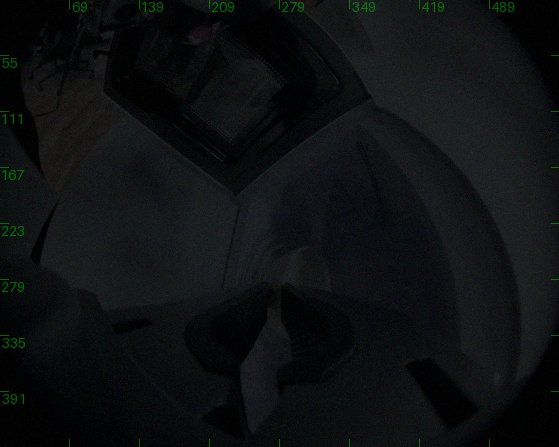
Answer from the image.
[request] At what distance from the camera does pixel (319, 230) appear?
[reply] The z-distance from the camera to pixel (319, 230) is 0.318 metres.
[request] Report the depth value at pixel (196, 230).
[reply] Pixel (196, 230) lies at roughly 0.178 metres from the camera.
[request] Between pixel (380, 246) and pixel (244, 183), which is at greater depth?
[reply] Seen from the camera, of pixel (380, 246) and pixel (244, 183) the further one is pixel (380, 246).
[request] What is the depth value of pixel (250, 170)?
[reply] From where the picture was taken, pixel (250, 170) is about 0.190 metres away.
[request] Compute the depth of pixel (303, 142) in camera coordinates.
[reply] The depth of pixel (303, 142) is 0.144 metres.
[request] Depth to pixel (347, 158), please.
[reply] Pixel (347, 158) appears at a camera distance of 0.140 metres.
